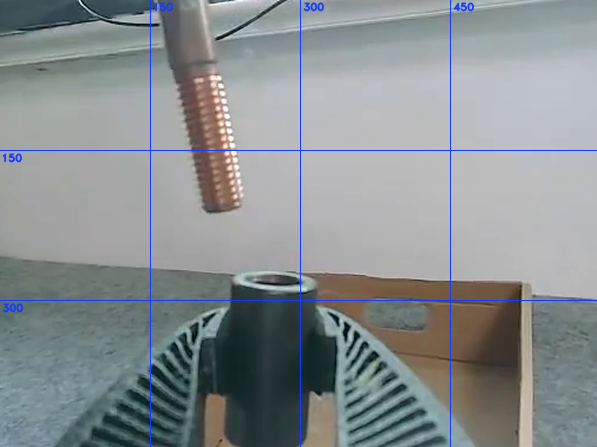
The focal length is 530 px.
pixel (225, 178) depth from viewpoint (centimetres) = 10.0
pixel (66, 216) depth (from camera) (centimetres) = 67.3
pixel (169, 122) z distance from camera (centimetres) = 55.0
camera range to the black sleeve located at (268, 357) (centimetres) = 11.2
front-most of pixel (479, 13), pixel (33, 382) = pixel (479, 13)
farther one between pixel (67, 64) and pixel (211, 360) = pixel (67, 64)
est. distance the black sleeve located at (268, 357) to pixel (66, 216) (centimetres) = 62.6
